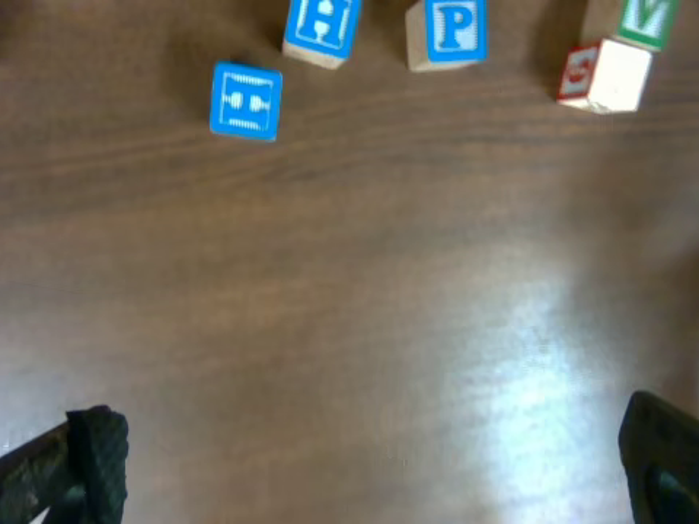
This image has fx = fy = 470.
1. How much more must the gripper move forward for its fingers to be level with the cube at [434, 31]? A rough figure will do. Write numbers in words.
eighteen centimetres
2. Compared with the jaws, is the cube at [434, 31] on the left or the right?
right
